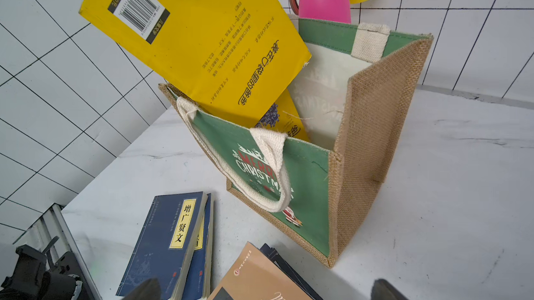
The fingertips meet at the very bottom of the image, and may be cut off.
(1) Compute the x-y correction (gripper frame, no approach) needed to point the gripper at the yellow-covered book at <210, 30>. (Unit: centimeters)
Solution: left 6.0 cm / up 10.7 cm
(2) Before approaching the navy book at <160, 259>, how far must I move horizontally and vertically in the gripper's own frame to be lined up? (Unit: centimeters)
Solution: left 18.7 cm / down 22.1 cm
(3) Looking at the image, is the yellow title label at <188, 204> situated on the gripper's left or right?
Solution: left
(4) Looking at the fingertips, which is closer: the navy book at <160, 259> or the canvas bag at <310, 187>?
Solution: the canvas bag
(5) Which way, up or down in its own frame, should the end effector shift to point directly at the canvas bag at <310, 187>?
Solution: down
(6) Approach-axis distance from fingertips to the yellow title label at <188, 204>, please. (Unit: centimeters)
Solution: 29.2 cm
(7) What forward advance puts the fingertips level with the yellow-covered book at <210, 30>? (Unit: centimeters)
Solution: 20.2 cm
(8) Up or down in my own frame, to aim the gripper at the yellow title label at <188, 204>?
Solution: down
